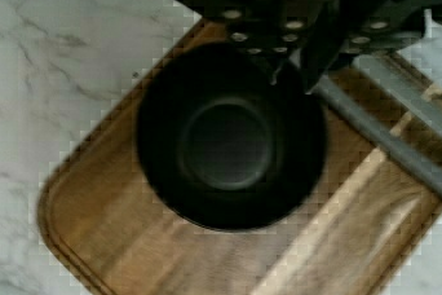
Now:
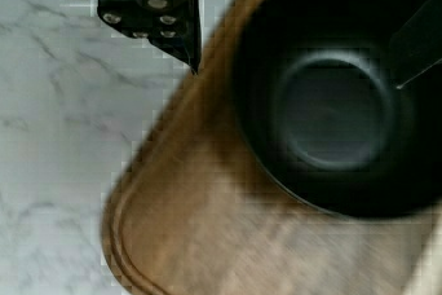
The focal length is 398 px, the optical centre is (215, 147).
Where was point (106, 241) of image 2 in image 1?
[40, 211]
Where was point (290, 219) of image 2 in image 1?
[179, 219]
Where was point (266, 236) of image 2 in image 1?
[160, 228]
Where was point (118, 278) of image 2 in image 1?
[44, 239]
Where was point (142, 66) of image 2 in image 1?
[97, 82]
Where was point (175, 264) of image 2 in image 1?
[87, 237]
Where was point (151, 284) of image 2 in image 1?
[67, 247]
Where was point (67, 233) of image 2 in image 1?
[16, 199]
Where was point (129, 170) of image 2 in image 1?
[68, 160]
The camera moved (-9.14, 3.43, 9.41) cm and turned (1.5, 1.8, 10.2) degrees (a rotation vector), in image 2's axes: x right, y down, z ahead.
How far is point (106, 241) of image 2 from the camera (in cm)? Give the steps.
Match in image 1: (40, 211)
Lens distortion: small
Without the rotation = (40, 211) rotated by (-1.5, -1.8, -10.2) degrees = (39, 254)
Disparity in x = 39 − 106 = -67 px
Pixels from centre = 39 − 215 = -176 px
Depth = (focal length × move right − pixels from centre × move ahead) ÷ disparity = (398 × (-9.14) − (-176) × 9.41) ÷ (-67) = (-3637.72 − (-1656.16)) ÷ (-67) = -1981.56 ÷ (-67) = 29.6 cm
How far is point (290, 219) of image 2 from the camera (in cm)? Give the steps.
Match in image 1: (179, 219)
Lens distortion: small
Without the rotation = (179, 219) rotated by (-1.5, -1.8, -10.2) degrees = (181, 236)
Disparity in x = 181 − 290 = -109 px
Pixels from centre = 181 − 215 = -34 px
Depth = (focal length × move right − pixels from centre × move ahead) ÷ disparity = (398 × (-9.14) − (-34) × 9.41) ÷ (-109) = (-3637.72 − (-319.94)) ÷ (-109) = -3317.78 ÷ (-109) = 30.4 cm
